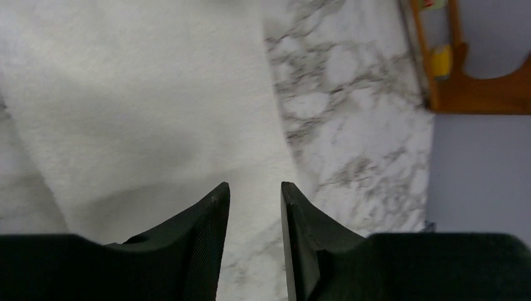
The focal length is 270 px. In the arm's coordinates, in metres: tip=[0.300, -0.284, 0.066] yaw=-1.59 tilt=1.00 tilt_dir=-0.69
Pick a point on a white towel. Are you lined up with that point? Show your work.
White towel: pixel (137, 86)
Where the gripper would land if it went straight down: (194, 169)
Gap right in the picture ≈ -0.035 m
Gap up in the picture ≈ 0.056 m
Picture right, in the arm's axes = (cos(yaw), sin(yaw)) = (cos(-1.59), sin(-1.59)) = (-0.019, -1.000)
Picture up, in the arm's axes = (-sin(yaw), cos(yaw)) = (1.000, -0.019)
Move = gap right × picture right + gap up × picture up = -0.035 × (-0.019, -1.000) + 0.056 × (1.000, -0.019) = (0.057, 0.034) m
New position = tip + move = (0.300, -0.284) + (0.057, 0.034) = (0.357, -0.250) m
Distance to move = √(0.057² + 0.034²) = 0.066 m
Lined up (within 0.02 m)? 0.066 ≥ 0.02, so no
